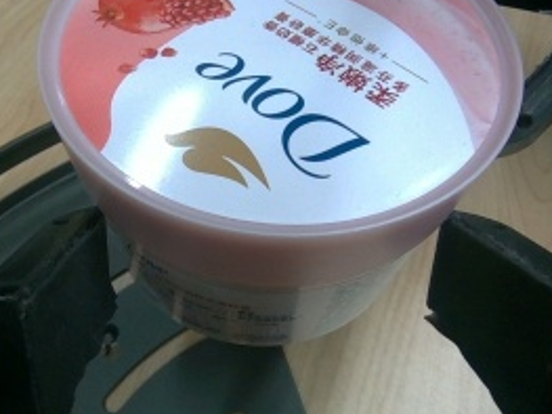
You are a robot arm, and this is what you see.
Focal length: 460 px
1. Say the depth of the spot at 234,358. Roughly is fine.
19 cm
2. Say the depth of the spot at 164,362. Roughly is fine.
18 cm
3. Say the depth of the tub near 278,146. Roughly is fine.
7 cm
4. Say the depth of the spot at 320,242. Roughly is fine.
7 cm
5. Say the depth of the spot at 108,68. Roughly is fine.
8 cm
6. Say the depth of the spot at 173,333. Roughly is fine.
19 cm
